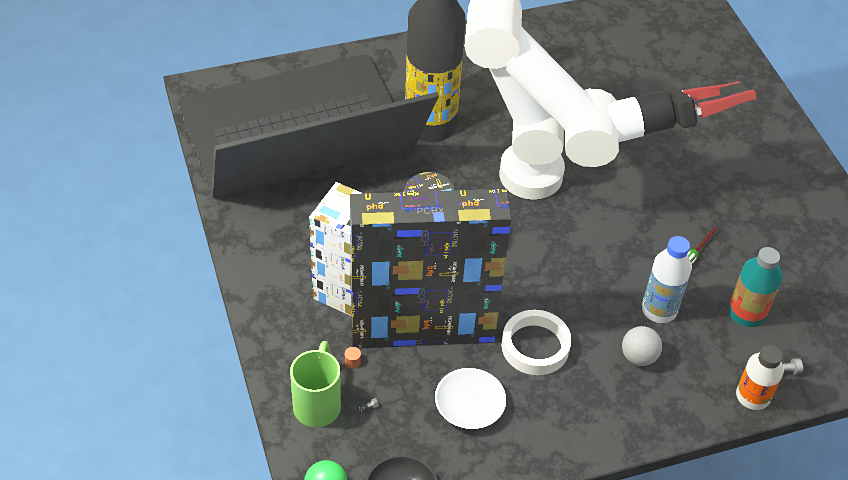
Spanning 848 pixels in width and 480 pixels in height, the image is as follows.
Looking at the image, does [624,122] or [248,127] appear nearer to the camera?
[624,122]

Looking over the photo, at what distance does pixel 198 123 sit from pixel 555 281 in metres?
0.64

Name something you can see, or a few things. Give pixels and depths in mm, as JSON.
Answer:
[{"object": "mug", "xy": [316, 377], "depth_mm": 1796}]

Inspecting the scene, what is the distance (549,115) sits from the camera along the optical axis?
1961mm

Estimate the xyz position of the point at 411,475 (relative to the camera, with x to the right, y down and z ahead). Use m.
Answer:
(-0.017, 0.315, 1.728)

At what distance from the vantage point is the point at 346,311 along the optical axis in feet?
6.21

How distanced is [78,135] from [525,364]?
1.56 metres

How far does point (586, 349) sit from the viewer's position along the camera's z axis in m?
1.88

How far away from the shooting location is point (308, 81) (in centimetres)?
218.9

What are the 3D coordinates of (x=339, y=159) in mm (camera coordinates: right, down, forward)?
(-134, -128, 2046)

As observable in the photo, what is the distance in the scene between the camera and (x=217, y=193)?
6.602ft

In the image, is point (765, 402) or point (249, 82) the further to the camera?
point (249, 82)

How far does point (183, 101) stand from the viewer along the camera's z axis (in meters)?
2.15

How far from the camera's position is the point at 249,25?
325.8 cm

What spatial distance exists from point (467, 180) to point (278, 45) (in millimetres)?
1280

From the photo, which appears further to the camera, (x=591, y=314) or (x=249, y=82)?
(x=249, y=82)

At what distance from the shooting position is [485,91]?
2207mm

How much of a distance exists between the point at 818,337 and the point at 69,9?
2.14m
